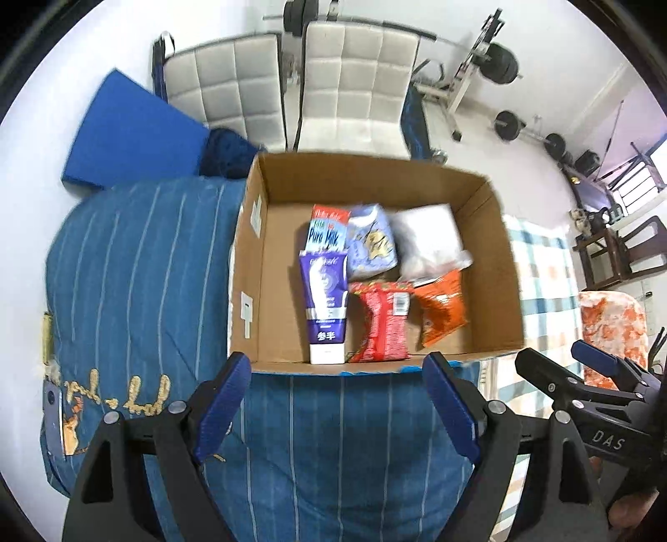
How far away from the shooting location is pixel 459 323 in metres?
0.328

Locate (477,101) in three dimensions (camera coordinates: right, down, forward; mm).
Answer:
(1252, -1611, 1554)

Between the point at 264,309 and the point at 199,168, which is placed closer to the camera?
the point at 264,309

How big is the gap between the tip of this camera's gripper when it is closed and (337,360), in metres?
0.197

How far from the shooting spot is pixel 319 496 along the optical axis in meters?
0.278

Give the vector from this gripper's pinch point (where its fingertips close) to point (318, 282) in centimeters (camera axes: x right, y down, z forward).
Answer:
(-2.1, -3.7, 19.4)

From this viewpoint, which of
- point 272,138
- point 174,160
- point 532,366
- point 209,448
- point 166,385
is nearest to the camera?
point 209,448

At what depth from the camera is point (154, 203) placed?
353 mm

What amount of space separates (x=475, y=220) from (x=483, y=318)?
0.154 m

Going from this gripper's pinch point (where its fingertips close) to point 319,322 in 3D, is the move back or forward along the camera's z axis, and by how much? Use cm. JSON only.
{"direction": "forward", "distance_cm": 18.7}

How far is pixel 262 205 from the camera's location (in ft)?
1.149

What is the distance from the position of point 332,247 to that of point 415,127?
4.400ft

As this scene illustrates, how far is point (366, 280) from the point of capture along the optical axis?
369 mm

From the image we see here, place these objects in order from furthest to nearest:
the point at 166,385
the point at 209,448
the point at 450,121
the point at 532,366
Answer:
the point at 450,121, the point at 166,385, the point at 532,366, the point at 209,448

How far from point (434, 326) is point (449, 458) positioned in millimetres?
227

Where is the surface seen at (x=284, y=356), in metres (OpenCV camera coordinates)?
(-0.068, 0.096, 0.330)

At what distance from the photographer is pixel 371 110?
831 millimetres

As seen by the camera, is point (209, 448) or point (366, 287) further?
point (366, 287)

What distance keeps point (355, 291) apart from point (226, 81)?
0.755m

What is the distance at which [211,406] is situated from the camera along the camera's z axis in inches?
3.05

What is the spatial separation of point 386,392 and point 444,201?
0.313m

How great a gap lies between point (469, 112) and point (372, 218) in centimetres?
221.7

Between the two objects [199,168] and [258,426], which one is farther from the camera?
[199,168]

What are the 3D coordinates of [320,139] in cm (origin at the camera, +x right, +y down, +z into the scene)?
(-5.5, -52.7, 82.8)

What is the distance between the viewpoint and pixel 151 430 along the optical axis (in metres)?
0.061

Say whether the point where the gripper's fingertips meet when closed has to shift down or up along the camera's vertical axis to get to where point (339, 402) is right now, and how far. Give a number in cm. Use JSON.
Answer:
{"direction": "down", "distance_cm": 12.7}

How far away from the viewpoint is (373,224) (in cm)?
35.5
